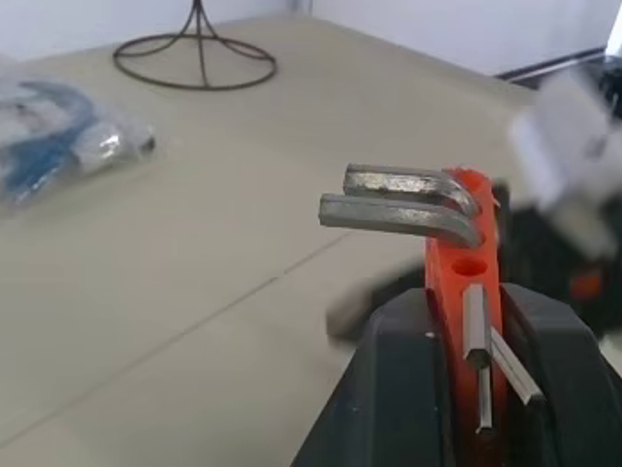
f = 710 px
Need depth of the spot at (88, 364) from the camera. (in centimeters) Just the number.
34.3
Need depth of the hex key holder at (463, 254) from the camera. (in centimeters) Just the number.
8.9
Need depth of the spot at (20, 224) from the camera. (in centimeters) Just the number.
44.2
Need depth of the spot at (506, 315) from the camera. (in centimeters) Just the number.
8.3
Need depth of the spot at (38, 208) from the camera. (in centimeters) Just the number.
45.9
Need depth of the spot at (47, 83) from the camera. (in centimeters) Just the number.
57.6
